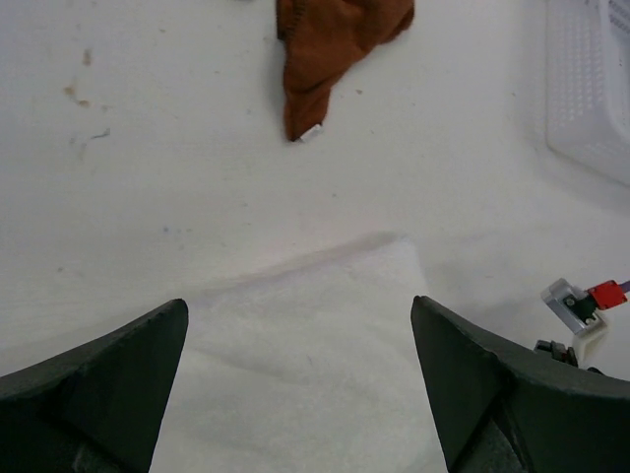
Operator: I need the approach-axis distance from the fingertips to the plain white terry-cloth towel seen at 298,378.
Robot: 4.7 centimeters.
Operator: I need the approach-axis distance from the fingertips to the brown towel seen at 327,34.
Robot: 31.8 centimeters.
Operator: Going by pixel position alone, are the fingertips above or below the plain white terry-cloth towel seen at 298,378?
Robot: The fingertips appear above the plain white terry-cloth towel seen at 298,378 in the shot.
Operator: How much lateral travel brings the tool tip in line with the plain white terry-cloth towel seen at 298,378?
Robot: Something like 1.1 centimeters to the left.
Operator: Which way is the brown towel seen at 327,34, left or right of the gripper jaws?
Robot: The brown towel seen at 327,34? right.
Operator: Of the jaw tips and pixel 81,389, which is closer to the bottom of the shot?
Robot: Pixel 81,389 is nearer the bottom of the shot than the jaw tips.
